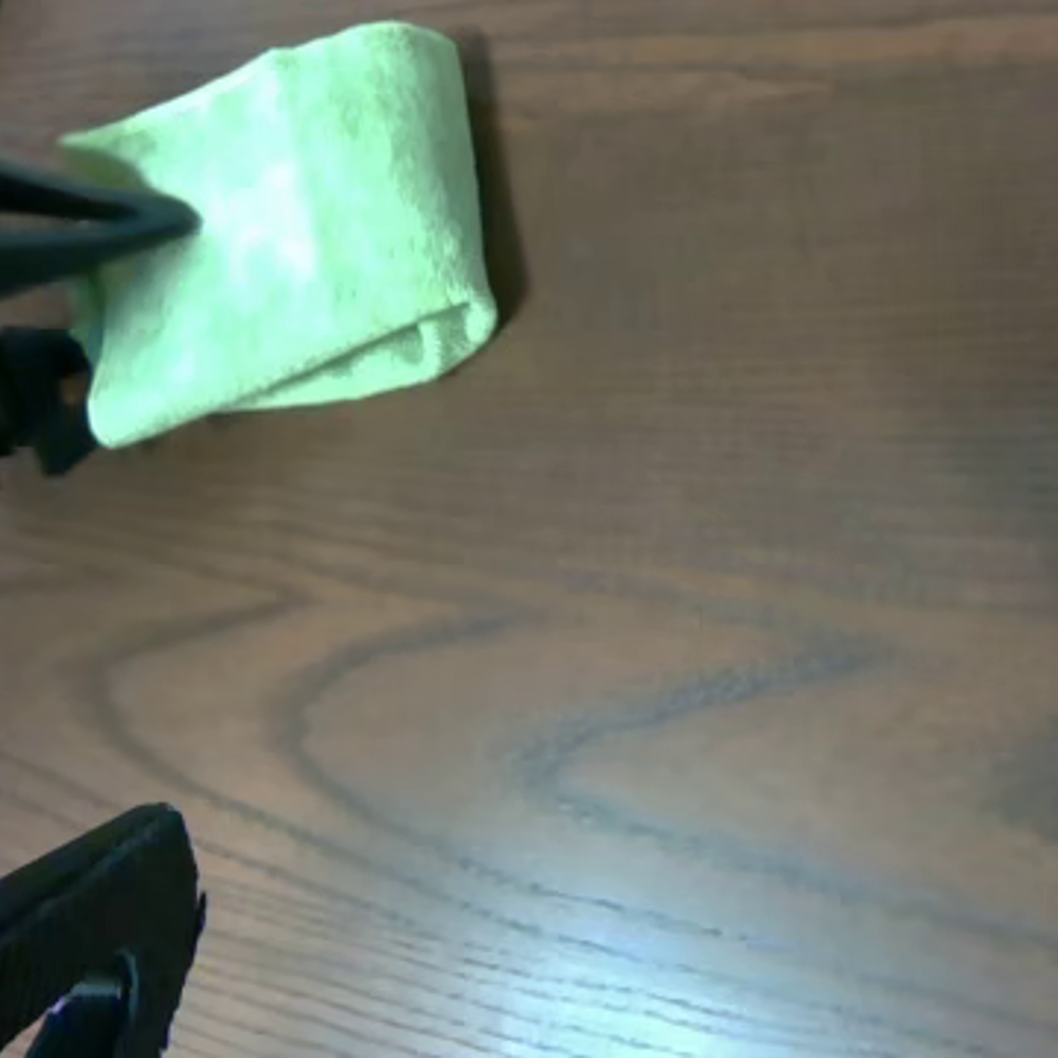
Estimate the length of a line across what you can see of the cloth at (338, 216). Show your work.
Real span ≈ 12.9 cm
Edges: (130, 258), (473, 190)
Span in pixels = √((473 - 130)² + (258 - 190)²) = 350 px
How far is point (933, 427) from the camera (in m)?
0.271
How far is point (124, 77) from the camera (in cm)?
44.5
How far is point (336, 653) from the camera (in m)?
0.326
